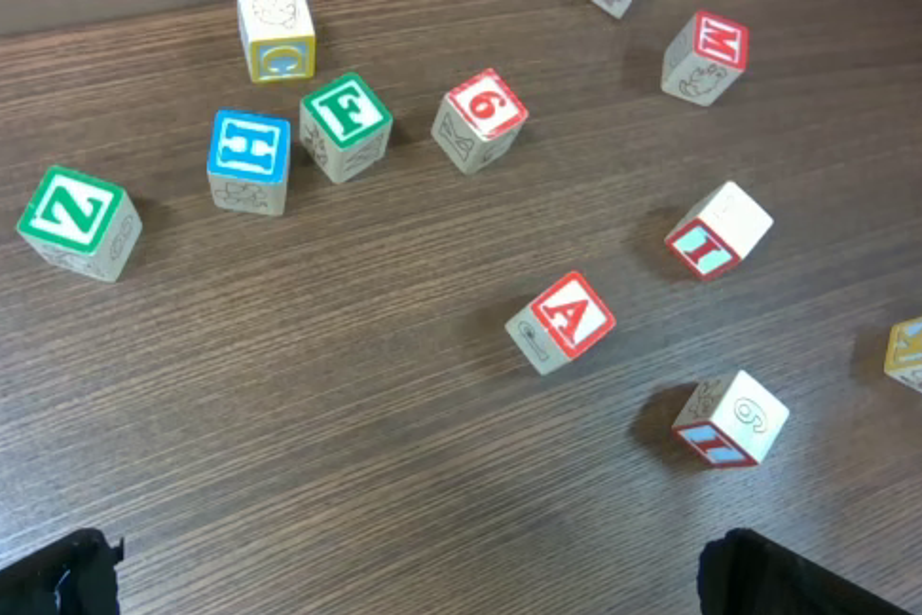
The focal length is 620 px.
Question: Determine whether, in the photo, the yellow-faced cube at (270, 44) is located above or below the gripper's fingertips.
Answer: above

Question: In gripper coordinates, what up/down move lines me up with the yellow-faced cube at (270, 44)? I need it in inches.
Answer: up 2.8 in

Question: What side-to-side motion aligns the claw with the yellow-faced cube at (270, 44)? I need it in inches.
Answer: left 2.6 in

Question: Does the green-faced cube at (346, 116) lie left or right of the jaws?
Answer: left

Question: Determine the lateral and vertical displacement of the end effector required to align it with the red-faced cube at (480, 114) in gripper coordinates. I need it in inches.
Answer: right 1.0 in; up 1.7 in

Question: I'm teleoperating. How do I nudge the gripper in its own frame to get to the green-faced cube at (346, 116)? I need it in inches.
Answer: left 1.2 in; up 1.7 in; forward 8.0 in

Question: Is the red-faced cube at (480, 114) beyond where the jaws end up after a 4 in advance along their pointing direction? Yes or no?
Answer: yes

